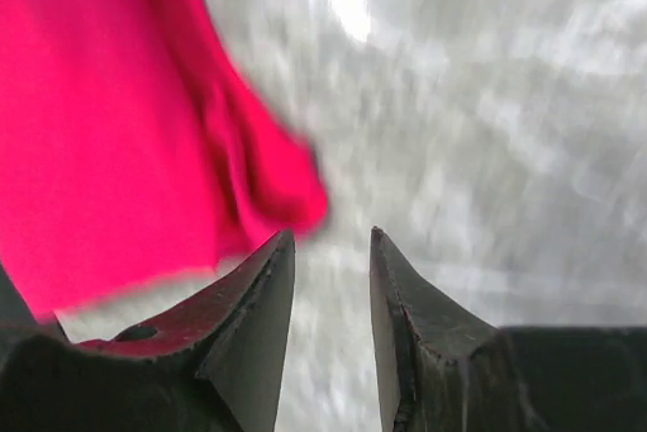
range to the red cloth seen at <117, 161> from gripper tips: 161 millimeters.
